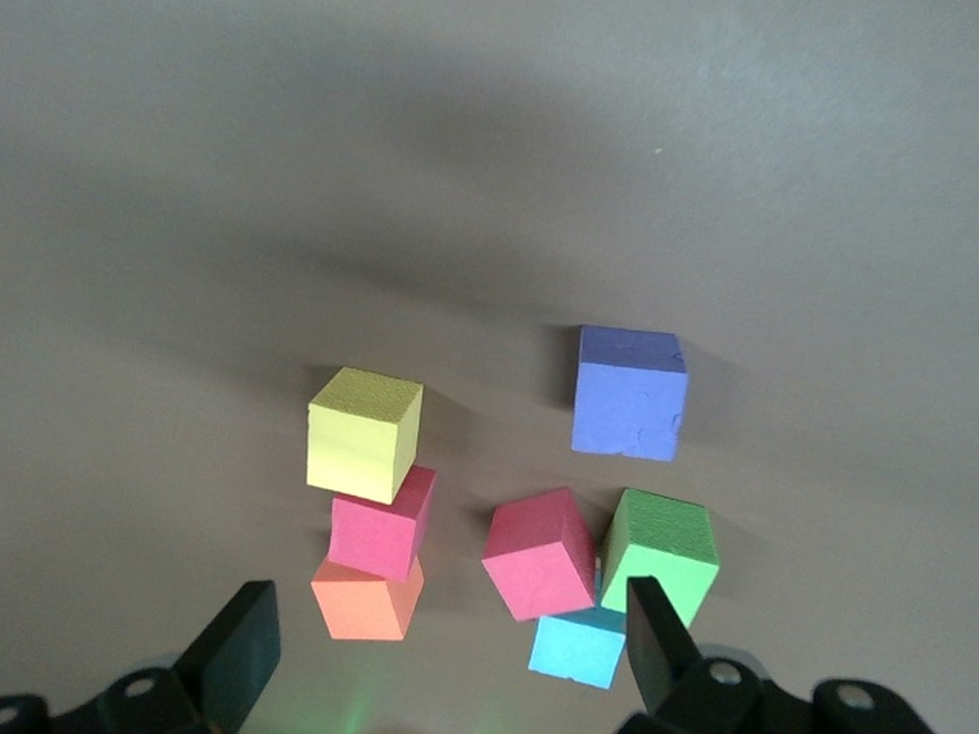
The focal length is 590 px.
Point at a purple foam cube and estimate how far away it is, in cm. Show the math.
Pixel: (630, 392)
Opposite edges: (624, 456), (636, 331)
Apparent span = √((636 - 624)² + (456 - 331)²) = 126 px
Real span ≈ 7.6 cm
Depth = focal length × real span / apparent span = 590 × 7.6 / 126 = 35.6 cm
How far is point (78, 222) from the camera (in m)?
0.410
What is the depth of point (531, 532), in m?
0.403
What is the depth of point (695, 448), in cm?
40.0
